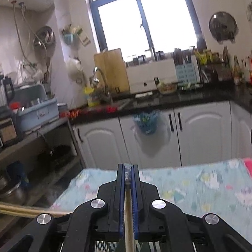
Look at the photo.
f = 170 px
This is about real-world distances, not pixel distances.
How far is the spot at pixel [131, 149] away from the spot at pixel [236, 74]? Reply in plain English. Answer: The Euclidean distance from the spot at pixel [131, 149] to the spot at pixel [236, 74] measures 1.16 metres.
How much greater is the camera distance to the spot at pixel [50, 145] than to the spot at pixel [145, 239]? Reply in plain English. Answer: The front-to-back separation from the spot at pixel [145, 239] back to the spot at pixel [50, 145] is 1.49 metres.
Of the spot at pixel [131, 149] and the spot at pixel [237, 195], which is a longer way from the camera? Reply in plain English. Answer: Of the spot at pixel [131, 149] and the spot at pixel [237, 195], the camera is farther from the spot at pixel [131, 149].
Depth check: which is nearer the camera, the spot at pixel [48, 119] or the spot at pixel [188, 87]? Reply in plain English. Answer: Out of the spot at pixel [48, 119] and the spot at pixel [188, 87], closest to the camera is the spot at pixel [48, 119].
Please tell me the depth of the spot at pixel [236, 74] as seen from the camera. Reply in plain English. Answer: The spot at pixel [236, 74] lies at roughly 1.27 metres from the camera.
How far off is the spot at pixel [48, 119] from the spot at pixel [145, 239]? Reply in plain English. Answer: The vector from the spot at pixel [145, 239] to the spot at pixel [48, 119] has a length of 1.33 metres.
